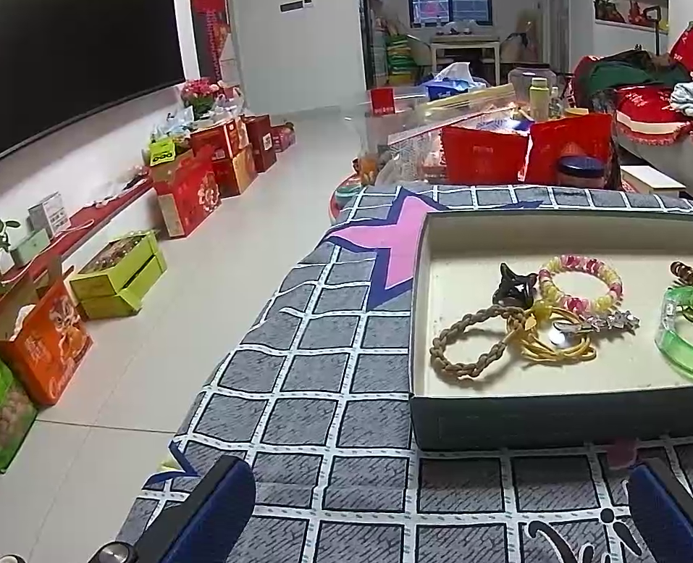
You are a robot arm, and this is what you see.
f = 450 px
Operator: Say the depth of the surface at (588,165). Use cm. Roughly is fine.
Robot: That's 71 cm.
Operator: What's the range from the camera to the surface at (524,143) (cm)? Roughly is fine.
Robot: Depth: 69 cm.
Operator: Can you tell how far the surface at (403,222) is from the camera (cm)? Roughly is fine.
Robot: 44 cm from the camera.
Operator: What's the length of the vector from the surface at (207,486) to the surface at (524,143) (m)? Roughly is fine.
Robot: Approximately 0.74 m.
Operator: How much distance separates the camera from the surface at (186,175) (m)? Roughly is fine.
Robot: Close to 2.13 m.
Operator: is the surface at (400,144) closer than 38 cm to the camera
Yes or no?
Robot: No.
